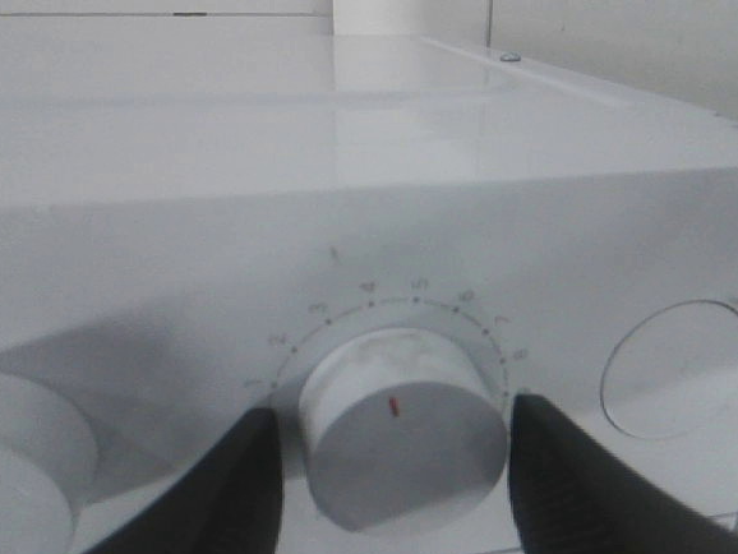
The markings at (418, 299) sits 2.9 centimetres from the gripper's fingertips.
